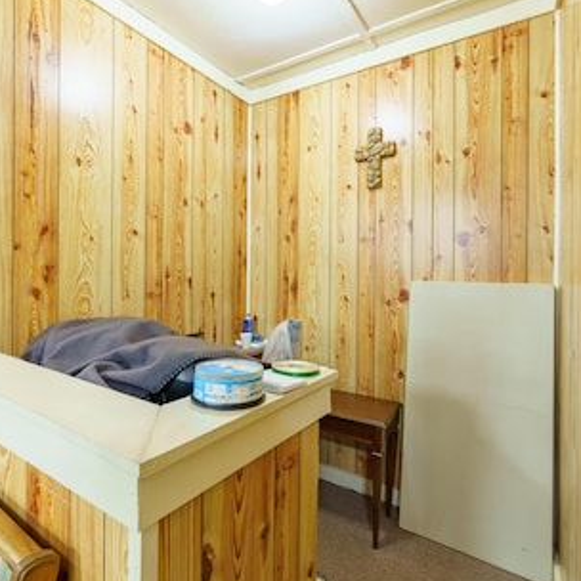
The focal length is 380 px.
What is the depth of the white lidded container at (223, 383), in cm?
64.8
